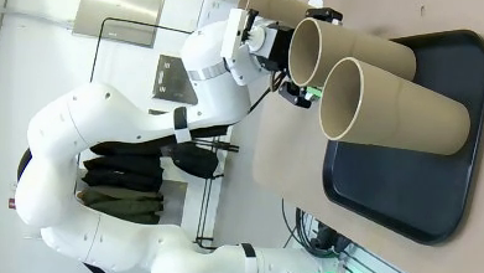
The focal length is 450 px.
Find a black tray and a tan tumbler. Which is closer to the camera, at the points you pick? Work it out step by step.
Black tray: pixel (414, 192), depth ≈ 57.0 cm
Tan tumbler: pixel (370, 106), depth ≈ 41.4 cm
Compare the depths: 41.4 < 57.0
Closer to the camera: tan tumbler
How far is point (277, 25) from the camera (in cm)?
65.2
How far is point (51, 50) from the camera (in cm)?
363.3
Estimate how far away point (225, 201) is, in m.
4.244
